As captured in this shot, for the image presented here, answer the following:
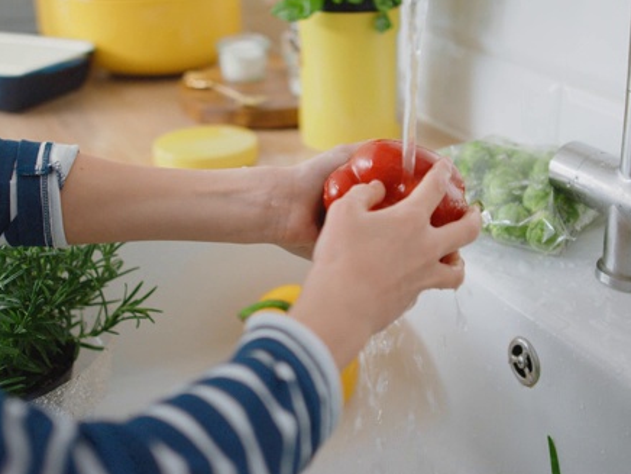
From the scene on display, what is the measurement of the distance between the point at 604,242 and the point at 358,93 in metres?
0.42

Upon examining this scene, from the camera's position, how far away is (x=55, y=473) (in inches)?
16.4

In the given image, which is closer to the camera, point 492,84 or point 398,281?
point 398,281

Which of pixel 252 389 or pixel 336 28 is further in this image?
pixel 336 28

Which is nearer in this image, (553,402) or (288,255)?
(553,402)

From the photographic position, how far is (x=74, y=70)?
1392 millimetres

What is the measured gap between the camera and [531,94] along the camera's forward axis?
3.37 ft

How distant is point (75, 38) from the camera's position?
1.46 m

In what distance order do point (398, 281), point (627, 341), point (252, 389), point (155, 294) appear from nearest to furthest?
point (252, 389) < point (398, 281) < point (627, 341) < point (155, 294)

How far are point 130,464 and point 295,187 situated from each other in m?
0.38

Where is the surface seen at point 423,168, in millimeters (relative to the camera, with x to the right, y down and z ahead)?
(76, -48, 690)

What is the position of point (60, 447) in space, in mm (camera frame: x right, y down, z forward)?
(-111, 91, 423)

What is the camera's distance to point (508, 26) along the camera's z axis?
1.04m

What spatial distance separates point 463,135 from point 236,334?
0.36m

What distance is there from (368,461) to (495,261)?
0.21m

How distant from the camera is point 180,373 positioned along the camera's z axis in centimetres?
101

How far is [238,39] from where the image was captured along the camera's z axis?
139 cm

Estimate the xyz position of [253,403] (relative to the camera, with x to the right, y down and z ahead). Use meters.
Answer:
(-0.03, 0.08, 0.45)

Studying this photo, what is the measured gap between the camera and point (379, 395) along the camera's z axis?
37.6 inches

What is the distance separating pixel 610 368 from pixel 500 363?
14cm

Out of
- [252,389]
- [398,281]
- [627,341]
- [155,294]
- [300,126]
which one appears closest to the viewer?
[252,389]

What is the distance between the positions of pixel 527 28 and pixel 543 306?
35 cm

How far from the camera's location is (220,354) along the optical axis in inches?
40.7
